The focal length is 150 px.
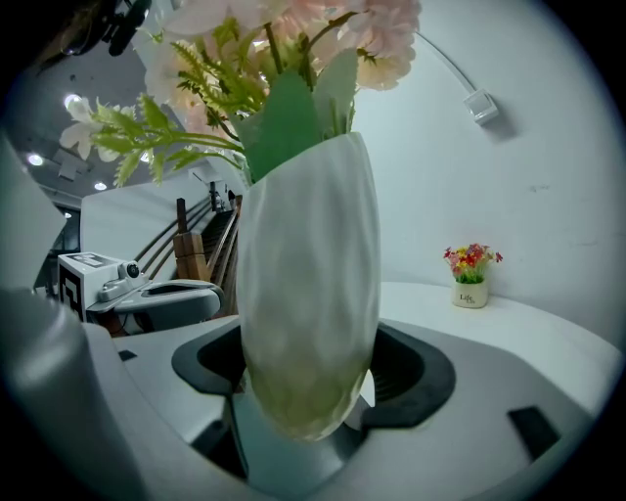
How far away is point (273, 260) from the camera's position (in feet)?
0.238

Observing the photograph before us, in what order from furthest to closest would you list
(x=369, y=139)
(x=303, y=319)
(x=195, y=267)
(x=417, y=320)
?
(x=195, y=267)
(x=369, y=139)
(x=417, y=320)
(x=303, y=319)

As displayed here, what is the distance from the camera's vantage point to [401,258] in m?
0.741

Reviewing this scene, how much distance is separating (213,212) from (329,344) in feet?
18.167

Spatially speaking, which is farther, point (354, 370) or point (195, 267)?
point (195, 267)

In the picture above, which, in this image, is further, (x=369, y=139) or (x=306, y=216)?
(x=369, y=139)

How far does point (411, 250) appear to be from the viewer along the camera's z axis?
661 mm

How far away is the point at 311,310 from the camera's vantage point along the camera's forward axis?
7.1 centimetres

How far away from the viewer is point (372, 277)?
0.078 m

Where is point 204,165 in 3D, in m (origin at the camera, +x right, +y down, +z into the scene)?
(-3.673, -2.844, 4.037)

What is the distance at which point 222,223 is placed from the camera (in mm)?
3675

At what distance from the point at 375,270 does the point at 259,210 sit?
71 millimetres

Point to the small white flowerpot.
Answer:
(472, 293)

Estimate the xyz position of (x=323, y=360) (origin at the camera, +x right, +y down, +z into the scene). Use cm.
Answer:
(0.6, 6.2, 7.0)

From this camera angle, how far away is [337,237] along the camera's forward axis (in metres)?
0.074

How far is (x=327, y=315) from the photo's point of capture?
0.233 ft

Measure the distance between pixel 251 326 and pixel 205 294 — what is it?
0.072 m

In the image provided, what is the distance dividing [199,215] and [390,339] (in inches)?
186.61
